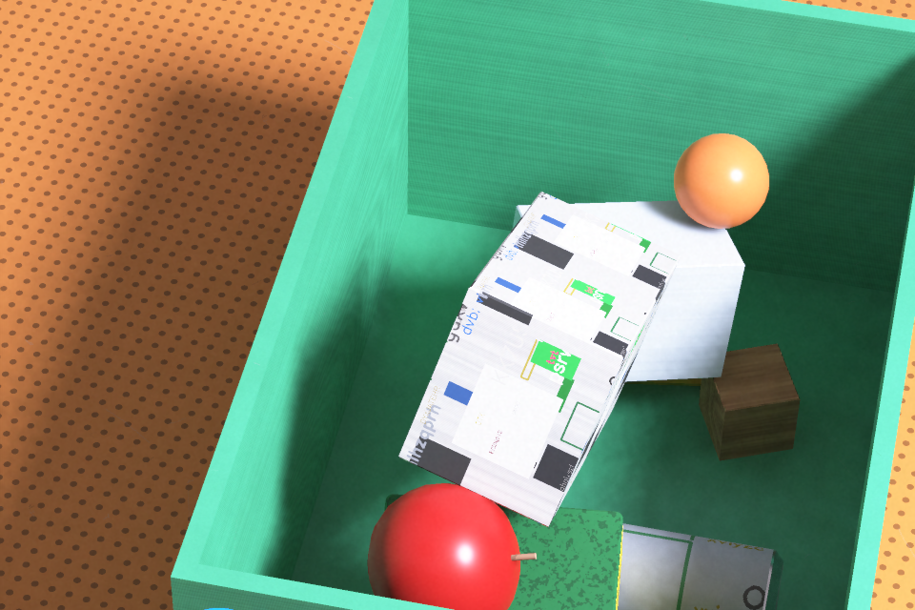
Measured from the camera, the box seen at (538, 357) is 1.21 metres away.
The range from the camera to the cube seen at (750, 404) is 1.40 metres.
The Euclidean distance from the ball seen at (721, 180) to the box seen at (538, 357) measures 0.19 metres.
